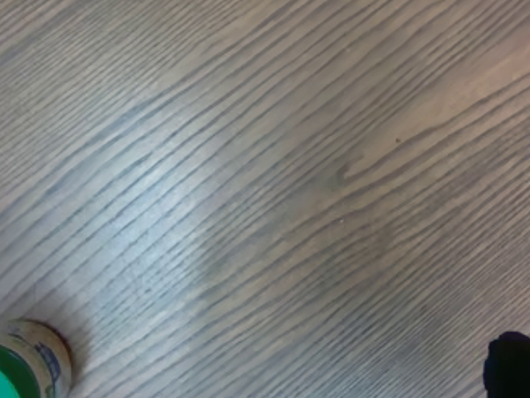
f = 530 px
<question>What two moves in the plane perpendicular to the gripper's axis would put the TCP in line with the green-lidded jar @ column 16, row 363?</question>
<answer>left 117 millimeters / down 140 millimeters</answer>
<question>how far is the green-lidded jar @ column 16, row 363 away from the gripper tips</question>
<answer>227 millimeters</answer>
